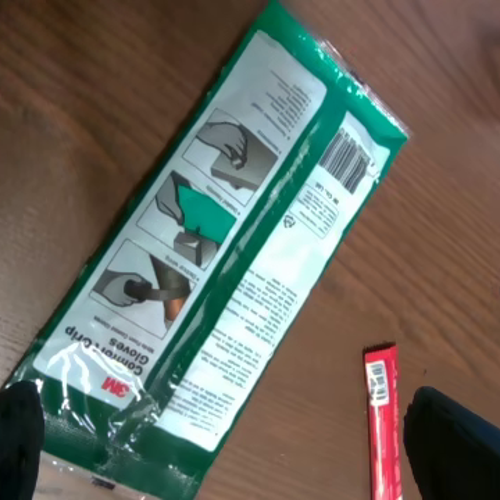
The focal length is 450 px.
Going by the picture, should the packet @ (x=147, y=356) be shifted left or right to make it less off-centre?
(1) left (2) right
Answer:
(2)
If this photo were flipped horizontally, which side would the packet @ (x=147, y=356) be on, right or left?
(1) left (2) right
Answer:
(2)
